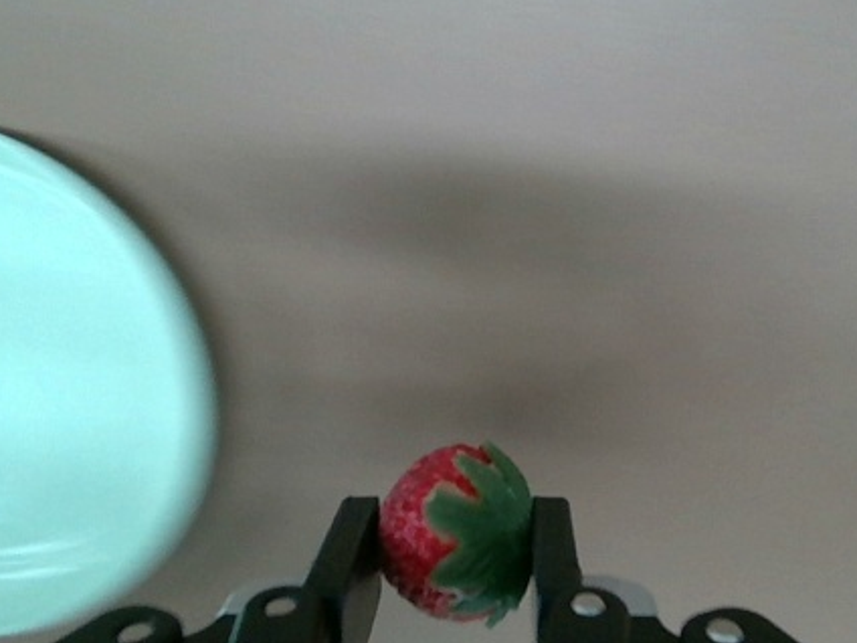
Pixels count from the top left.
From this photo, how wide is the red strawberry?

Roughly 27 mm

Report the depth value at the red strawberry.

Roughly 139 mm

